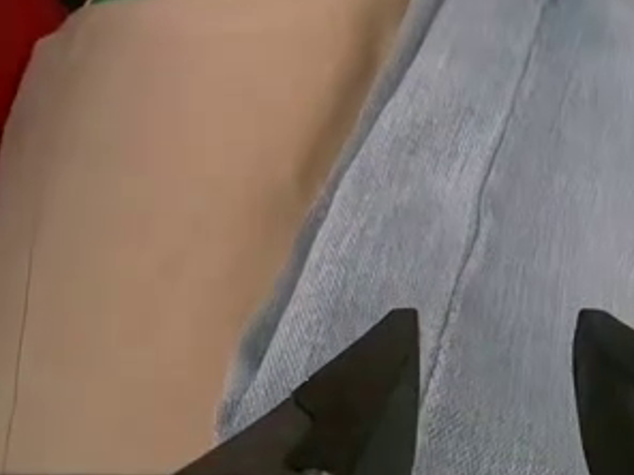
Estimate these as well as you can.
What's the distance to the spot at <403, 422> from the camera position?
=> 8.6 cm
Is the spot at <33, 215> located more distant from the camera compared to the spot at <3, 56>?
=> no
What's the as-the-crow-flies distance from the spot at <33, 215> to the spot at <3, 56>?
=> 7.7 cm
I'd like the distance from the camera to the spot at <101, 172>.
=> 24.7 cm
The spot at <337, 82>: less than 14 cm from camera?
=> no
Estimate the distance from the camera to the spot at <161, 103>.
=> 25.9 cm
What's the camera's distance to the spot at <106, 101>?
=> 26.7 cm
